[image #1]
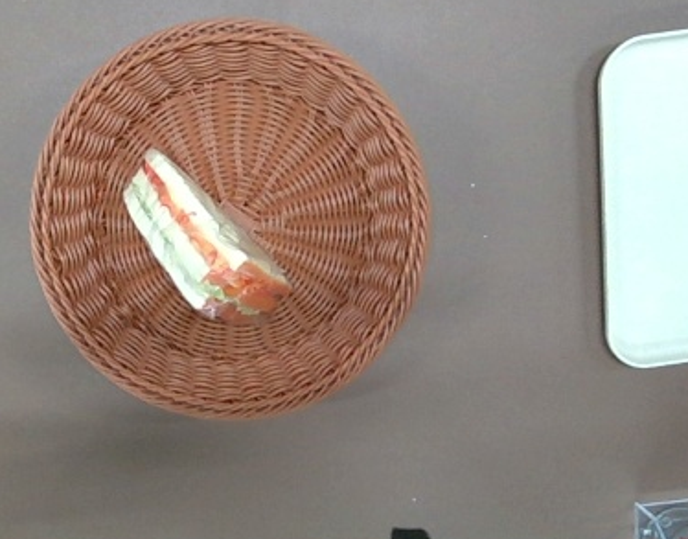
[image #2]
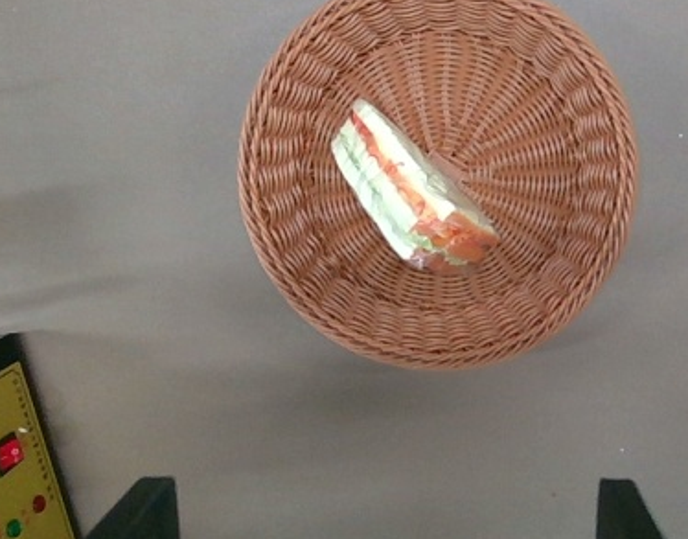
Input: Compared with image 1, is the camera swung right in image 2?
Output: no
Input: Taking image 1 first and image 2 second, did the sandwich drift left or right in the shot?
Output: right
